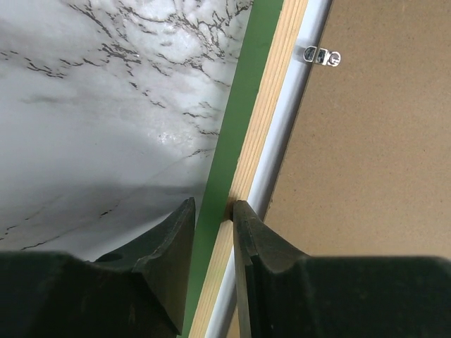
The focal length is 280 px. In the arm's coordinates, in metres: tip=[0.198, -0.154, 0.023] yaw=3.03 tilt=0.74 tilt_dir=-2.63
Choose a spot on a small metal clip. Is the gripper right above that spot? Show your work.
Small metal clip: at (326, 58)
Spot straight below the gripper: (215, 207)
Offset right in the image: about 0.069 m
Offset up in the image: about 0.072 m
Image right, in the arm's axes = (cos(yaw), sin(yaw)) = (cos(3.03), sin(3.03)) = (-0.994, 0.111)
Image up, in the arm's axes = (-sin(yaw), cos(yaw)) = (-0.111, -0.994)
Move = offset right * image right + offset up * image up = 0.069 * (-0.994, 0.111) + 0.072 * (-0.111, -0.994) = (-0.077, -0.064) m
Goal = tip + move = (0.198, -0.154) + (-0.077, -0.064) = (0.121, -0.218) m
Length of the move = sqrt((-0.077)^2 + (-0.064)^2) = 0.100 m
Lined up (within 0.02 m)? 0.100 >= 0.02, so no
